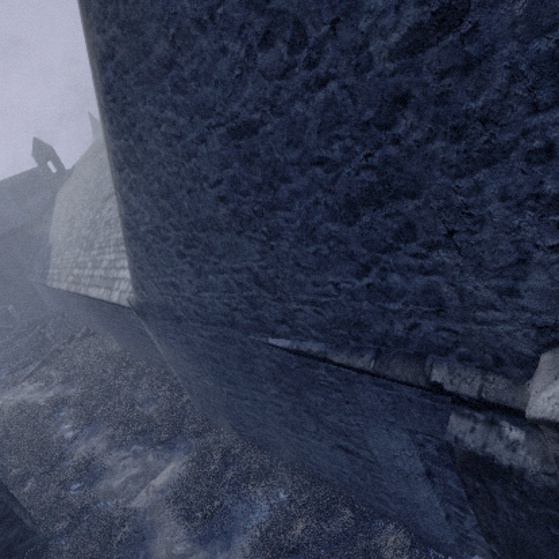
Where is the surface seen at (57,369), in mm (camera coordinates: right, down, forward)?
(-9445, 3808, 18874)

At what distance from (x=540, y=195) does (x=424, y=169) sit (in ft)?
2.07

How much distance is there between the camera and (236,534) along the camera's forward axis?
6.56 metres

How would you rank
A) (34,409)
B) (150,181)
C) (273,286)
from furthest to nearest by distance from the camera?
(34,409), (150,181), (273,286)

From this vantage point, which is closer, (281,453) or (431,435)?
(431,435)

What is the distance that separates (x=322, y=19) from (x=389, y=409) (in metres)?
3.32

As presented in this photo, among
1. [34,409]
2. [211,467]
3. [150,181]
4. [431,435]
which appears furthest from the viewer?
[34,409]

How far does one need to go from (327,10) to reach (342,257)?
1706 mm

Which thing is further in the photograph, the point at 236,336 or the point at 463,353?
the point at 236,336

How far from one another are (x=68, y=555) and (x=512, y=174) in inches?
336

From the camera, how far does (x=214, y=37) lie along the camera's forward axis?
3123 mm

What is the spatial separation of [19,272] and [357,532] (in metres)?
42.2

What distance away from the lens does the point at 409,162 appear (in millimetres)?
2450

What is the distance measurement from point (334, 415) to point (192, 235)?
8.71ft

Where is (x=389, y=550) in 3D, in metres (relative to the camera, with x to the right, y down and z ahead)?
(1.23, 3.00, 4.84)

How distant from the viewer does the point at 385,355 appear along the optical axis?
364 centimetres

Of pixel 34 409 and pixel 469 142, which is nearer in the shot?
pixel 469 142

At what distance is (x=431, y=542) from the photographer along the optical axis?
195 inches

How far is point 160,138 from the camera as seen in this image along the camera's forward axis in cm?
444

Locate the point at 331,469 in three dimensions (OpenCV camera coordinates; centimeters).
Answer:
(71, 256, 589)

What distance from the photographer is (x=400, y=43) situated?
2104 mm

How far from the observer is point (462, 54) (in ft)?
6.22

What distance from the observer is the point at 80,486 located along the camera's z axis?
9.70 metres
